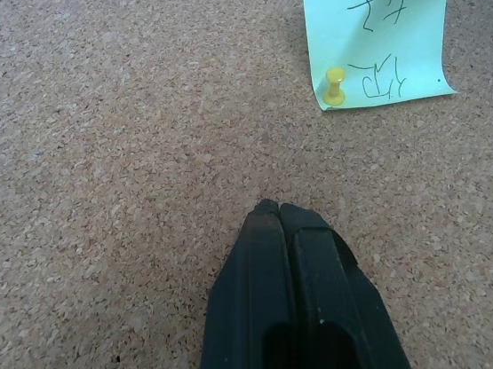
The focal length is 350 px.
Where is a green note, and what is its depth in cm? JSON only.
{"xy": [374, 22], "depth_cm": 12.6}
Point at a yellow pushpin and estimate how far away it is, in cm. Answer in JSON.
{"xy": [334, 96], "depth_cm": 12.5}
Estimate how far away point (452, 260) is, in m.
0.10
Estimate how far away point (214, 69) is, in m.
0.13
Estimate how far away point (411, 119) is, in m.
0.12
